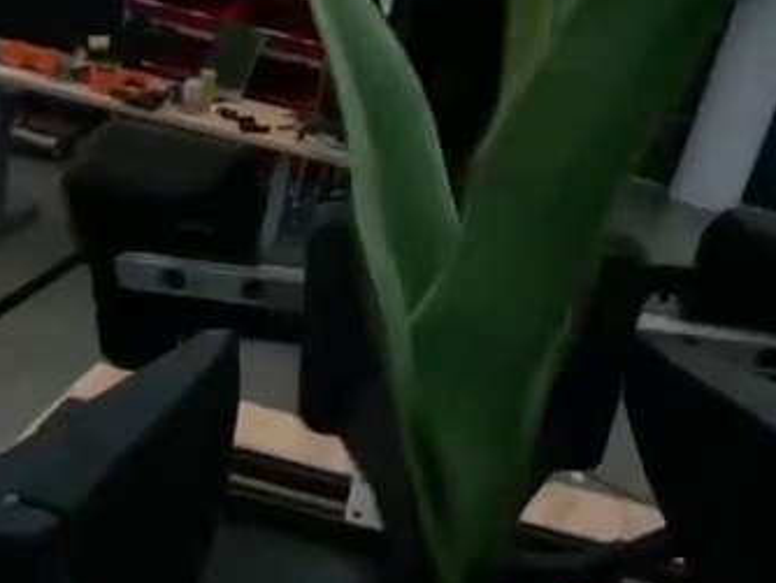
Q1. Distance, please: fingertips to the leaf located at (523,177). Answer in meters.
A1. 0.033 m

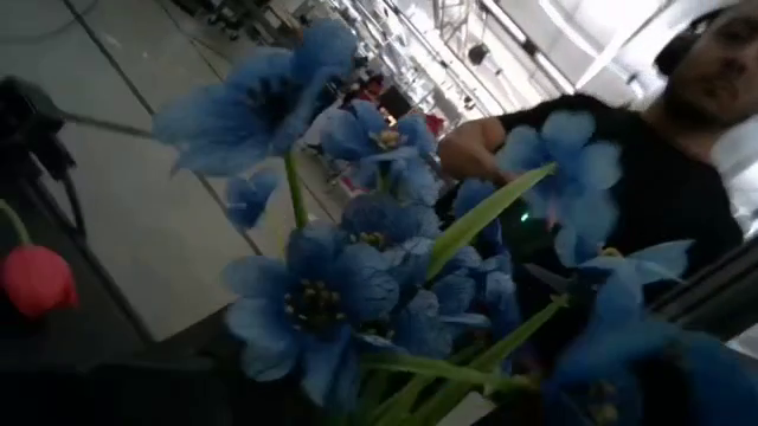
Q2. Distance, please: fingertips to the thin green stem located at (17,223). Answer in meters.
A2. 0.329 m

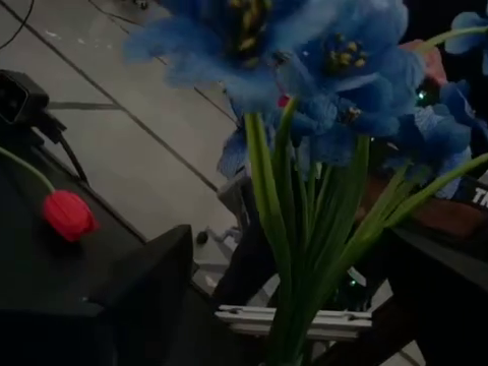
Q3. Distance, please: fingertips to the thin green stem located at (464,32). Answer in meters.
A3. 0.110 m

